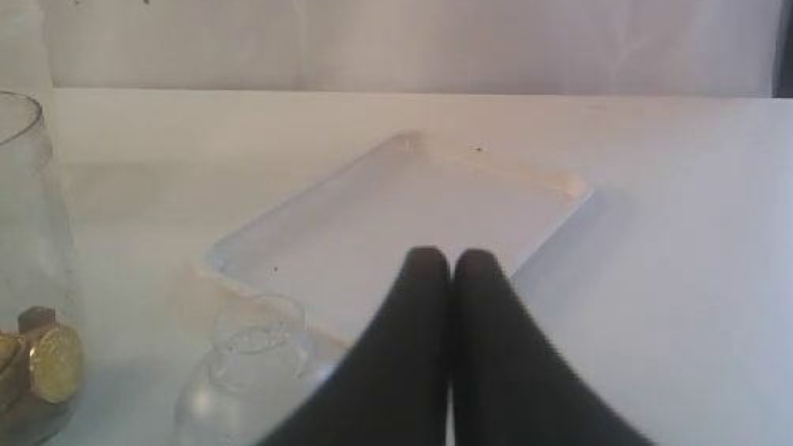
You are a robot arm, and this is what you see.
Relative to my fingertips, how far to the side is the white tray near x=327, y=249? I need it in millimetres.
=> 71 millimetres left.
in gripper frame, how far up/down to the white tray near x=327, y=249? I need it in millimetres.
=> 184 millimetres down.
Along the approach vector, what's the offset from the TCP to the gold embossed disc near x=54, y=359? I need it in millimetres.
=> 199 millimetres.
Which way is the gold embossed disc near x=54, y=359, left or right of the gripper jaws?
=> Left.
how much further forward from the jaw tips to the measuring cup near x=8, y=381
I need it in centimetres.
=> 18.5 centimetres.
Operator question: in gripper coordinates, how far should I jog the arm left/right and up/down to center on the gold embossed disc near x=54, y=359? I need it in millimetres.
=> 175 millimetres left and 154 millimetres down.
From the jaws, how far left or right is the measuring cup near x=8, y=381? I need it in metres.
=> 0.189 metres left.
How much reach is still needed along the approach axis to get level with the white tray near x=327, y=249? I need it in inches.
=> 13.7 inches.
